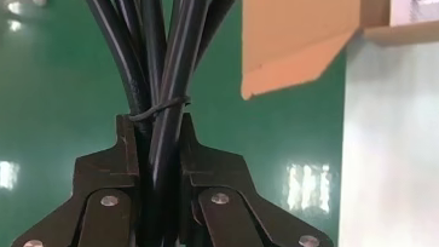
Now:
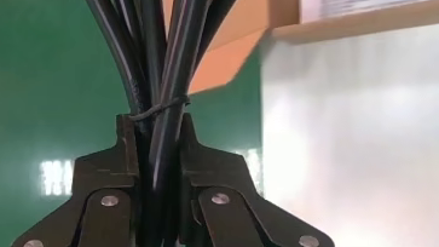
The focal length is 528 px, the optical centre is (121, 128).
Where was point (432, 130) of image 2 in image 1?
out of view
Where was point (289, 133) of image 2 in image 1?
[368, 134]
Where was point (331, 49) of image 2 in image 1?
[416, 53]
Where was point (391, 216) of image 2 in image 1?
out of view
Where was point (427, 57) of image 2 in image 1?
out of view
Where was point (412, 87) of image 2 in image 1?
out of view
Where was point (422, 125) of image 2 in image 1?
out of view
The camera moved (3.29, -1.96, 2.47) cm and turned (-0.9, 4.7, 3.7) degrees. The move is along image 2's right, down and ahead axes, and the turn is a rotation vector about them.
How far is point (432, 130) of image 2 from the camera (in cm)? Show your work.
Match in image 1: out of view, so can't triangulate
Depth ≈ 38.3 cm
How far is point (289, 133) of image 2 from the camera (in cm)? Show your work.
Match in image 1: (368, 134)
Lens distortion: small
With the camera's turn undone = (368, 134) rotated by (0.9, -4.7, -3.7) degrees = (317, 112)
Parallax in x = 317 - 289 = 28 px
Pixels from centre = 317 - 121 = 196 px
Depth = (focal length * move right - pixels from centre * move ahead) / parallax = (528 * 3.29 - 196 * 2.47) / 28 = (1737.12 - 484.12) / 28 = 1253 / 28 = 44.8 cm
